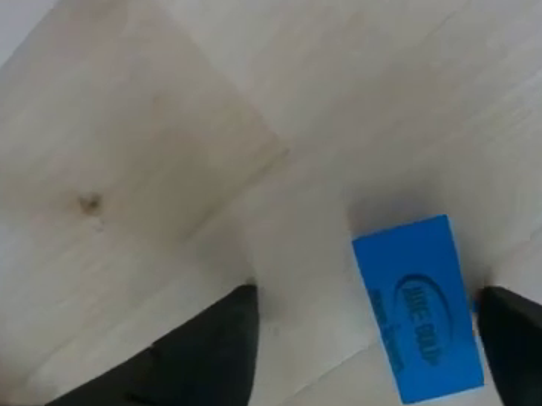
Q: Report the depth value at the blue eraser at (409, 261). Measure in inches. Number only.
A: 4.1
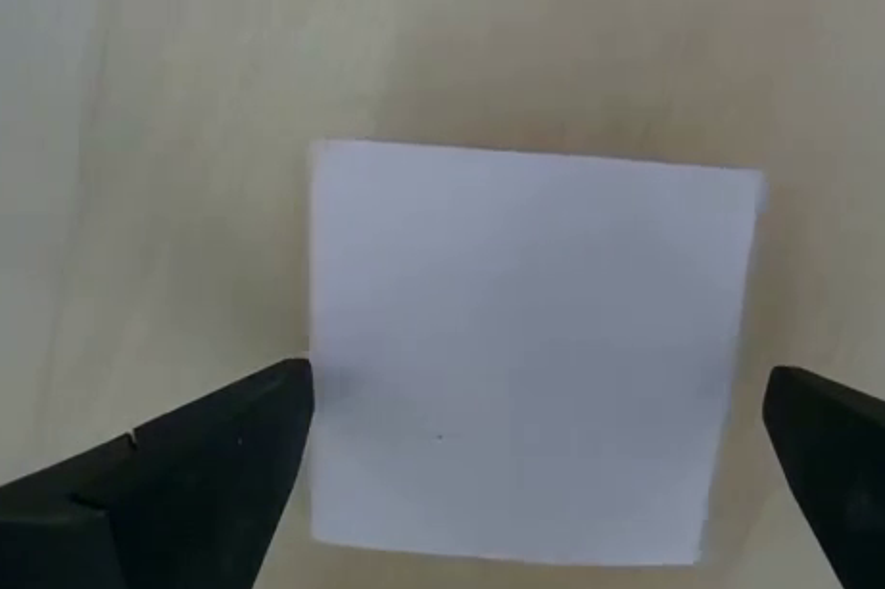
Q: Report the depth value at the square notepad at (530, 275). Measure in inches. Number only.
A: 4.6
